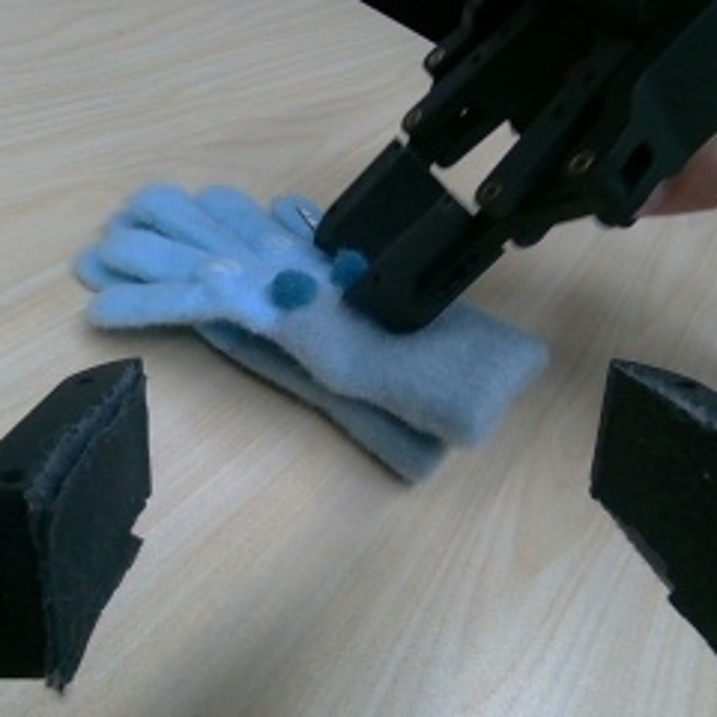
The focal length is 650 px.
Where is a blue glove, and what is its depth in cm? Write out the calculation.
Pixel: (222, 261)
Endpoints: (109, 231), (533, 375)
Size in the image = sqrt((533 - 109)^2 + (375 - 231)^2) = 448 px
Physical size ≈ 13.4 cm
Depth = focal length * physical size / size in the image = 650 * 13.4 / 448 = 19.4 cm
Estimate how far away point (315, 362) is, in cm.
17.4
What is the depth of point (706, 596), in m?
0.08
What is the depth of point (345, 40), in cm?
41.3
